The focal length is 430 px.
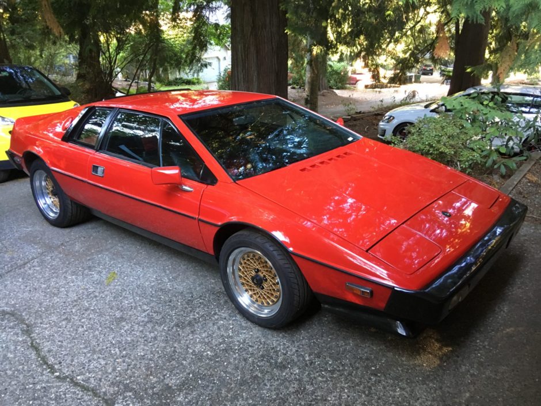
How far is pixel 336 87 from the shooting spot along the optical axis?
2400 cm

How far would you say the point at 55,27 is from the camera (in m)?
7.06

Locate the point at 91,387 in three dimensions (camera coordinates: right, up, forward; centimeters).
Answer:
(-105, -108, 251)

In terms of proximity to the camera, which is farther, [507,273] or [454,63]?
[454,63]

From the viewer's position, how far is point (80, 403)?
2.40m

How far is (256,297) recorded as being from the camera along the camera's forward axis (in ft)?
9.80

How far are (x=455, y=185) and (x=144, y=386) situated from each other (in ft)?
8.40

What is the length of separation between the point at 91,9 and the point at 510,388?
348 inches

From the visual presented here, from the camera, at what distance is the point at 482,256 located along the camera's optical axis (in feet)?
8.45

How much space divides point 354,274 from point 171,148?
5.86 ft

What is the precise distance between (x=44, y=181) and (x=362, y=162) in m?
3.52

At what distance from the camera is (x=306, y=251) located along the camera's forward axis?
8.27 ft

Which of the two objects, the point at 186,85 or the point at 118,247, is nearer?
the point at 118,247

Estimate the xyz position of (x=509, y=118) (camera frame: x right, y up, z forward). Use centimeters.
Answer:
(277, 97, 496)

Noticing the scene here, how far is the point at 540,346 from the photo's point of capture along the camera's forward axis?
2.64m

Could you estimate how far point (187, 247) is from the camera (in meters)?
3.39

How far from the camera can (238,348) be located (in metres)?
2.78

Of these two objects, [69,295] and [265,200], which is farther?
[69,295]

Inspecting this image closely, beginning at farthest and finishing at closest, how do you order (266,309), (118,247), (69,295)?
(118,247), (69,295), (266,309)

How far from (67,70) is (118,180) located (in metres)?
17.9

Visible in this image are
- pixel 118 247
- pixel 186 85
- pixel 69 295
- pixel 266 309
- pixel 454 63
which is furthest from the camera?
pixel 186 85

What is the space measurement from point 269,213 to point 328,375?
1.03 meters

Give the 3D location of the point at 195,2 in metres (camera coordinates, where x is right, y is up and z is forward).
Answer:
(-1.74, 4.68, 9.97)
